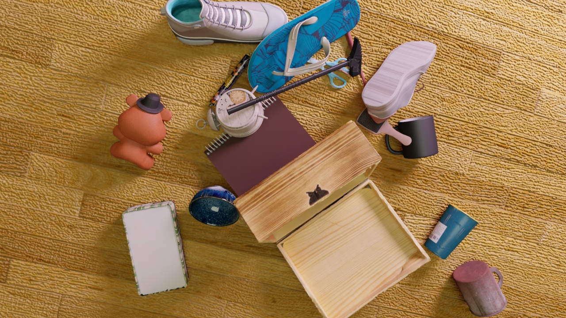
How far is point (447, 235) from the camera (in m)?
0.944
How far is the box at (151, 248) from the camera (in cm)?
92.6
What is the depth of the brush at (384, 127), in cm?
93.0
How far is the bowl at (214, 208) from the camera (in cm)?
91.3
